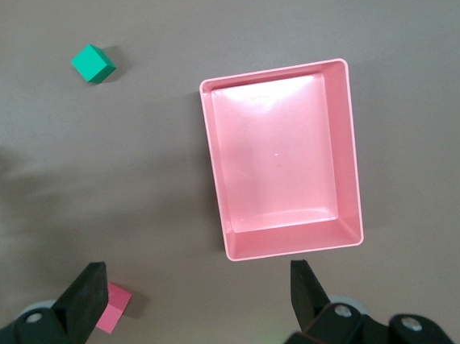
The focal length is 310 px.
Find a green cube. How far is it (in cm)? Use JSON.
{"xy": [94, 66], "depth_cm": 55.9}
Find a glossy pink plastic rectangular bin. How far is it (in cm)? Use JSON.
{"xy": [279, 126], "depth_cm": 61.3}
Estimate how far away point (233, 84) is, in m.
0.578
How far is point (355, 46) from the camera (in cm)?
58.3
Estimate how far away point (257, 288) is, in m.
0.671
